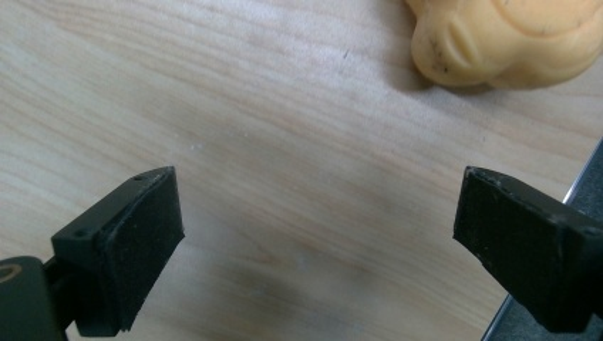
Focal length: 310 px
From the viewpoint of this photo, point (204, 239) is twelve centimetres away.
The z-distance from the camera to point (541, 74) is nine centimetres.
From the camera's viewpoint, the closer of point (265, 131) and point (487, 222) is point (487, 222).
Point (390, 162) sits twelve centimetres from the camera.
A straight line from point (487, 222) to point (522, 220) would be one centimetre long.
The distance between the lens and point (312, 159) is twelve centimetres.
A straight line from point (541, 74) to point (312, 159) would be eight centimetres long.
